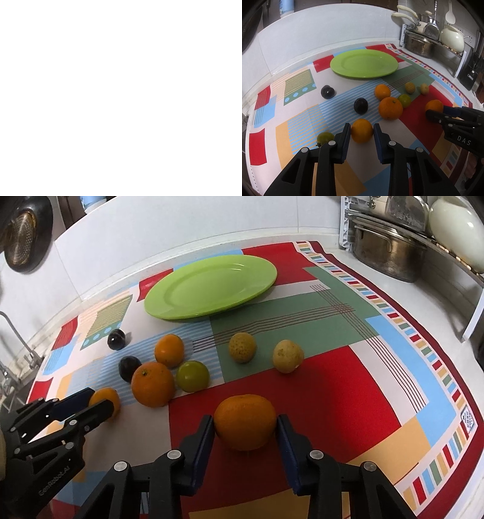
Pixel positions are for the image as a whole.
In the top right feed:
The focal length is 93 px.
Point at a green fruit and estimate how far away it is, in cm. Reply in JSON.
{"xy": [325, 137], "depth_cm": 11.4}
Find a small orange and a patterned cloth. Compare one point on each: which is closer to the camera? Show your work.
Small orange: at (362, 130), depth ≈ 10.9 cm
Patterned cloth: at (416, 120), depth ≈ 15.2 cm
Depths: 10.9 < 15.2
Answer: small orange
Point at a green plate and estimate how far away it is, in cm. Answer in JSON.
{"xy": [348, 72], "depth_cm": 23.0}
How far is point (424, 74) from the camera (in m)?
0.267
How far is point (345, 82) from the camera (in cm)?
22.7
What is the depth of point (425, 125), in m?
0.143
